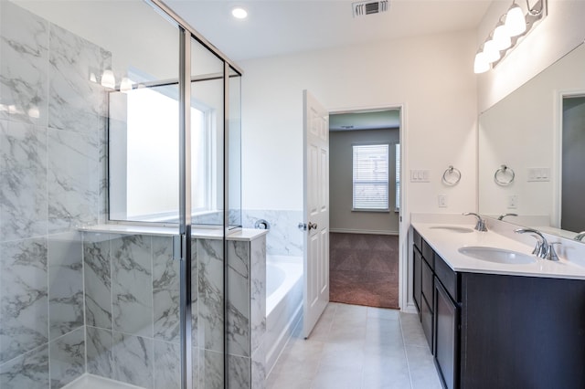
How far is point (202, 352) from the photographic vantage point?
1.55m

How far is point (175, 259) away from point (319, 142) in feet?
5.41

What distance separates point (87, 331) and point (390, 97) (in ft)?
9.94

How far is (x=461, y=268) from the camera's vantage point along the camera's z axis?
134 cm

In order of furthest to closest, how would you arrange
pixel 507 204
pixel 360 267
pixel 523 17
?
1. pixel 360 267
2. pixel 507 204
3. pixel 523 17

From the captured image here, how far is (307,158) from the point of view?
230cm

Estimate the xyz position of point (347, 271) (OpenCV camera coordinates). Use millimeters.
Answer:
(779, 1088, 4043)

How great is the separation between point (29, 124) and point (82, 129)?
269 millimetres

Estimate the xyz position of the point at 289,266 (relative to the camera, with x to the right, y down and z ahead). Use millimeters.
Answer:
(-33, 729, 2918)

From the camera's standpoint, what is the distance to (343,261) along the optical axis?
4.58m

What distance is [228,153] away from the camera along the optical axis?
1.78 m

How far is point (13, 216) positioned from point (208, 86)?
3.98 ft

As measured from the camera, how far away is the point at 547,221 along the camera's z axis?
1688mm

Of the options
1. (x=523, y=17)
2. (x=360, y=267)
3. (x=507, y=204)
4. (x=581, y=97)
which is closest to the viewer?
(x=581, y=97)

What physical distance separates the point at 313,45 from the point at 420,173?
166 cm

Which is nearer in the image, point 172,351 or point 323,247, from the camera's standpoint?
point 172,351

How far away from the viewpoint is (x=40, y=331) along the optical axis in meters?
1.57

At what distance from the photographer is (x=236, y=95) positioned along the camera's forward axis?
2010 mm

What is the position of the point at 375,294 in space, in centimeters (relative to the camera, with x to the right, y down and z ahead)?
(92, 112, 321)

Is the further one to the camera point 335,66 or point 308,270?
point 335,66

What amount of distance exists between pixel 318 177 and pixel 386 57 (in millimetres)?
1378

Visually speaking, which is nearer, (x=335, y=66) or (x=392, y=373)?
(x=392, y=373)

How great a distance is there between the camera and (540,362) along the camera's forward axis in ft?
4.10
